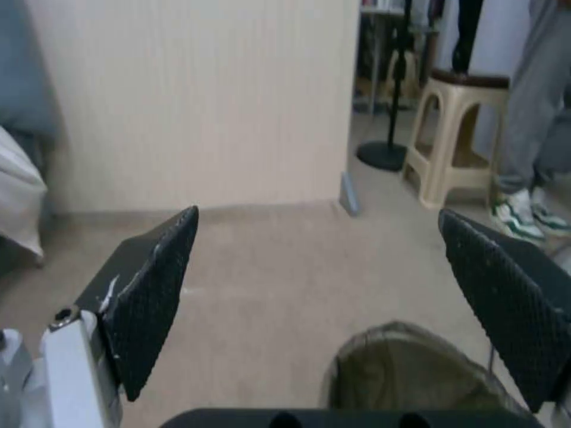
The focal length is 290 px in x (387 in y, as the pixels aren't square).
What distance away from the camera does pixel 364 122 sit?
2478 millimetres

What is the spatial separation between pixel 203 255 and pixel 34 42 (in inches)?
28.83

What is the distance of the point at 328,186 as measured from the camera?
51.72 inches

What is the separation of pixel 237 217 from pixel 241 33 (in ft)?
1.696

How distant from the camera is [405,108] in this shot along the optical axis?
302.3 cm

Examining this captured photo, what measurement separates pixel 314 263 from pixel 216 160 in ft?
1.658

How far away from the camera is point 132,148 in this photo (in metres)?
1.092

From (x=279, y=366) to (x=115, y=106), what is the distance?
0.885m

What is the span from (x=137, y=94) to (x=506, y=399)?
1.160m

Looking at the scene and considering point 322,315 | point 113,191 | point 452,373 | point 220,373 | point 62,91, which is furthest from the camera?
point 113,191

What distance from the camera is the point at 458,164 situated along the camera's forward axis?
4.418ft

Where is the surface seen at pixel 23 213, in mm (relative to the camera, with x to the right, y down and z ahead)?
(-720, -6, 799)

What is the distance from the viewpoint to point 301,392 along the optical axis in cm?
63.9

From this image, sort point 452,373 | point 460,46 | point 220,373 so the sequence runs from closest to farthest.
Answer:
point 452,373, point 220,373, point 460,46

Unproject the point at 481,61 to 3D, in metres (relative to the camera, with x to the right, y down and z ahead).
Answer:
(1.014, -0.597, 1.493)

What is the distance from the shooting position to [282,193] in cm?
127.6

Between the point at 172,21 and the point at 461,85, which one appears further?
the point at 461,85

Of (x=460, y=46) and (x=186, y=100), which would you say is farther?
(x=460, y=46)

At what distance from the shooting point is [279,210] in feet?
4.115

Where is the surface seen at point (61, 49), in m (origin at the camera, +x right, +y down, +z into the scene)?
(-0.732, -0.410, 0.951)

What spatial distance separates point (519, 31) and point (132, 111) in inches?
65.62

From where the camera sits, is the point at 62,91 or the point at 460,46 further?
the point at 460,46

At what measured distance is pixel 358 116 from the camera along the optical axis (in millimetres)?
2615
